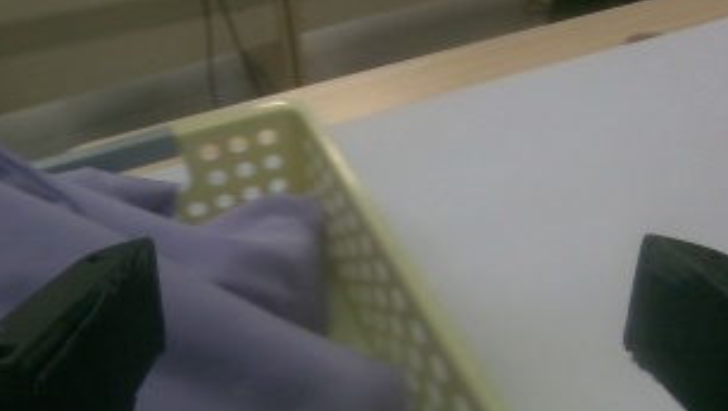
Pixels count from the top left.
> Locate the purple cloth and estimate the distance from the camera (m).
(231, 395), 0.172 m
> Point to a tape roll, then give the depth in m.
Not found
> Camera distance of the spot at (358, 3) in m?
~1.497 m
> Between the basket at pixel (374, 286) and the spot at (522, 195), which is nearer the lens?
The basket at pixel (374, 286)
